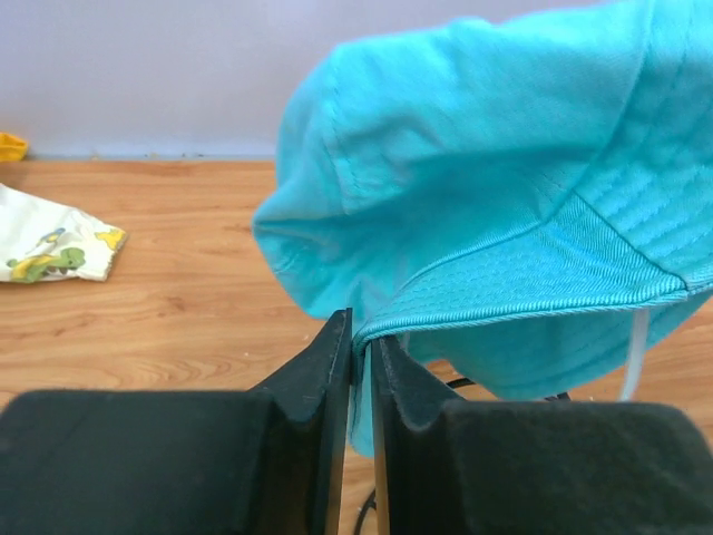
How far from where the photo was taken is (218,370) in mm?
433

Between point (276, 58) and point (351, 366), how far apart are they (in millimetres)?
534

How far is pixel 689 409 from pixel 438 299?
50.2 centimetres

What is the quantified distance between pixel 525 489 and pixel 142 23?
24.10 inches

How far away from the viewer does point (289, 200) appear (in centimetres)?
15.6

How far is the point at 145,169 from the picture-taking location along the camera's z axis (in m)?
0.588

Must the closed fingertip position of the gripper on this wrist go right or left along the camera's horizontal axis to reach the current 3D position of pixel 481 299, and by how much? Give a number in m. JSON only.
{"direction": "right", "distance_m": 0.036}

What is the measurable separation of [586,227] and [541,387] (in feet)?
0.260

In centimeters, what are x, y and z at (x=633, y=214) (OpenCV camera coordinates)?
(8.5, -1.8, 13.5)

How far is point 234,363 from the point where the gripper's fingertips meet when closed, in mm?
327

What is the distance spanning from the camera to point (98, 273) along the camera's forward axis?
0.465m

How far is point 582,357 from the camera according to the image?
17.8 centimetres

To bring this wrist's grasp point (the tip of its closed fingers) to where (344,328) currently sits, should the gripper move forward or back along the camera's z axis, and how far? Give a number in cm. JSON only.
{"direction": "back", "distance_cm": 2.2}

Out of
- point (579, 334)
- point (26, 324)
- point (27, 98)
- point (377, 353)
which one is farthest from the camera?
point (27, 98)

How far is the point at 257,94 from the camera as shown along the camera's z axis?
1.917 feet

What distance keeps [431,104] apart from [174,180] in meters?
0.540

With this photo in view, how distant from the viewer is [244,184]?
59.8 centimetres

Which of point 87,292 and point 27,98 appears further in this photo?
point 27,98

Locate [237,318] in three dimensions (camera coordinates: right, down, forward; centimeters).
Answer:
(-13.6, 5.1, 47.2)

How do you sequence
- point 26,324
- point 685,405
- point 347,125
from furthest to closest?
point 685,405 > point 26,324 > point 347,125

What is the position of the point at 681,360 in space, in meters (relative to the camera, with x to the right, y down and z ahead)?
(0.382, 0.107, 0.516)

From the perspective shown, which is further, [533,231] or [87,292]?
[87,292]

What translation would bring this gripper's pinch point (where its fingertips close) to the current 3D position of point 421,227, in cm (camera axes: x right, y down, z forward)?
(2.2, -3.4, 0.8)

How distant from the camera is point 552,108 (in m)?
0.125

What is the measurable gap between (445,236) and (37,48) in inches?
22.95

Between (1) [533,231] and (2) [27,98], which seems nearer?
(1) [533,231]

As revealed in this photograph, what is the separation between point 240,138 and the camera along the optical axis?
2.076 feet
